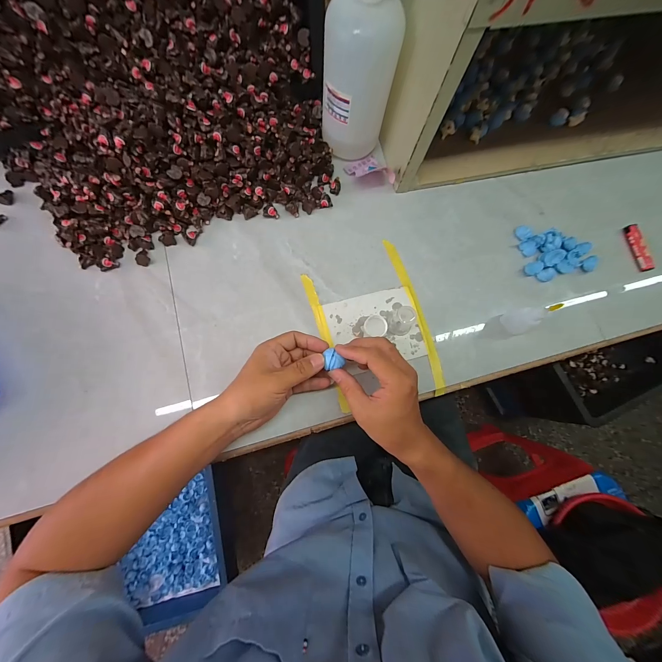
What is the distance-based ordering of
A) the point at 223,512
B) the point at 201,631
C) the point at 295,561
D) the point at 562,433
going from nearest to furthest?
the point at 201,631 → the point at 295,561 → the point at 223,512 → the point at 562,433

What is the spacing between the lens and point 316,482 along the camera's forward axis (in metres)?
0.506

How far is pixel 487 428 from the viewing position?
1.013 metres

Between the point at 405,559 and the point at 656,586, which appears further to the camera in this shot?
the point at 656,586

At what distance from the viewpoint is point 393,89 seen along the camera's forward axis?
385mm

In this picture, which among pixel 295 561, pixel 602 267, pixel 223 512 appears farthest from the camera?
pixel 223 512

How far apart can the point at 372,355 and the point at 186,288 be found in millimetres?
285

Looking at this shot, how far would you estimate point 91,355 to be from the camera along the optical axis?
14.69 inches

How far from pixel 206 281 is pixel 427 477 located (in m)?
0.390

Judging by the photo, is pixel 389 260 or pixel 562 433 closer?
pixel 389 260

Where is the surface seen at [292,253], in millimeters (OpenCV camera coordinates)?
(-59, -117, 421)

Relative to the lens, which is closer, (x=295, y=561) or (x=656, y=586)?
(x=295, y=561)

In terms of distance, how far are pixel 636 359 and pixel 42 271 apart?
1.303 meters

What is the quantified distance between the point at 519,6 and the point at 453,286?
287 mm

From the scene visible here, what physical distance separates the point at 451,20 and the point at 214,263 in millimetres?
374

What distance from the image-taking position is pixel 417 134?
1.165 feet

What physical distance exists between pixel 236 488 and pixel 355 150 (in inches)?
41.87

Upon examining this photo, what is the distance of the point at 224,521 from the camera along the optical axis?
93.7 cm

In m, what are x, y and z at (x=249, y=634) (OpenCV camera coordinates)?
(-0.073, 0.273, 0.250)

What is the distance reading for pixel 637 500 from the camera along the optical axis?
1.060 m

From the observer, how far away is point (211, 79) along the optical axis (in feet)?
1.224

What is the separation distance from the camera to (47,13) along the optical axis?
347 mm

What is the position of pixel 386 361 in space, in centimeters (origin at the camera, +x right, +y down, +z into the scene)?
(5.9, 3.3, 29.5)
